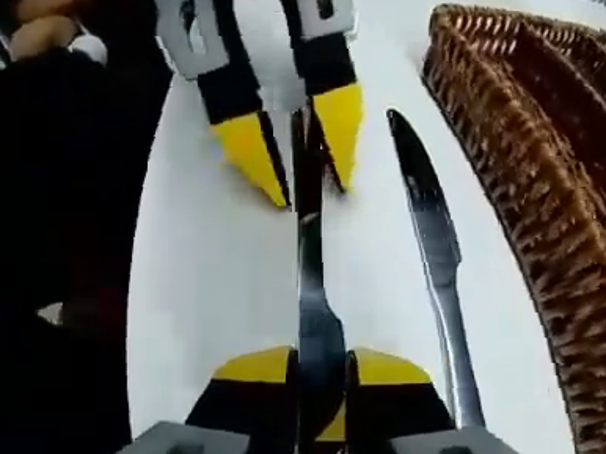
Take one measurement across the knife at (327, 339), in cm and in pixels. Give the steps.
Real size ≈ 1.8 cm
Endpoints: (299, 340), (345, 339)
Size in pixels = √((345 − 299)² + (340 − 339)²) = 46 px
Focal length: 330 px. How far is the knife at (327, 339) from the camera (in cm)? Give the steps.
Distance = focal length × real size ÷ size in pixels = 330 × 1.8 ÷ 46 = 12.9 cm
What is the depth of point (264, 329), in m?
0.13
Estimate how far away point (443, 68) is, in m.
0.18
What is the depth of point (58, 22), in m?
0.42
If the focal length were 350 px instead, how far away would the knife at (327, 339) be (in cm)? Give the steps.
Distance = focal length × real size ÷ size in pixels = 350 × 1.8 ÷ 46 = 13.7 cm
